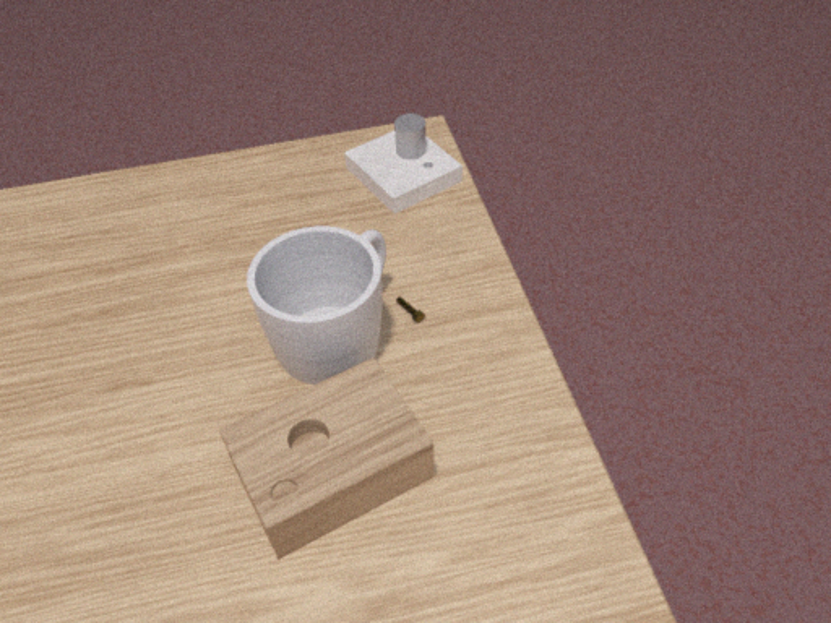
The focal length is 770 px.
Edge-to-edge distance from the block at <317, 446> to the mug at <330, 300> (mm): 16
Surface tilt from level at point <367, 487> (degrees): 89
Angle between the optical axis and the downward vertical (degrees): 41
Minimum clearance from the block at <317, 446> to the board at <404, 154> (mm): 195
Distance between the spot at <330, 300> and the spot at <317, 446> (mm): 144
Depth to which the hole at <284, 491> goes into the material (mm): 4
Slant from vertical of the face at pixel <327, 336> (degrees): 2
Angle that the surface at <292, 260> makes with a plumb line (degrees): 3
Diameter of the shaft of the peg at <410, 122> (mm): 28
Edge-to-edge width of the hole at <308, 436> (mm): 27
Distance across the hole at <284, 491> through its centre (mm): 17
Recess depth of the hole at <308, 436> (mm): 15
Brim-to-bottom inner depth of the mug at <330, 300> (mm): 75
